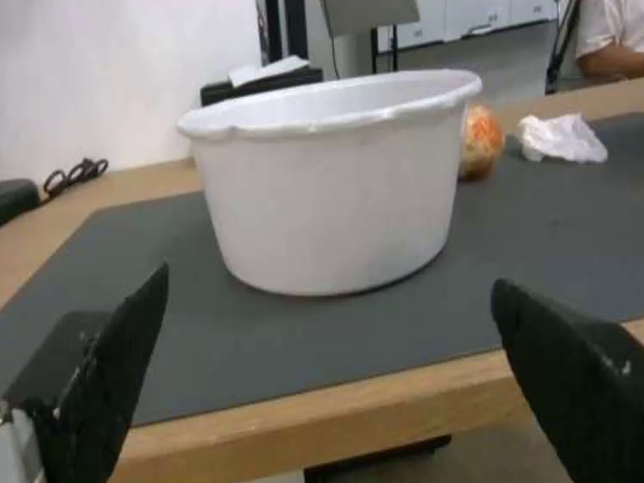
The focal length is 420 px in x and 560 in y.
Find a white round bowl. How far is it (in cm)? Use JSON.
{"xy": [331, 177], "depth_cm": 24.1}
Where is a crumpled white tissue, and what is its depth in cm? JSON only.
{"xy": [561, 139], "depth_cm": 45.2}
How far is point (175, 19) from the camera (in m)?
0.727
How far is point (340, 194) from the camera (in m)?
0.247
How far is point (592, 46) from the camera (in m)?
1.749
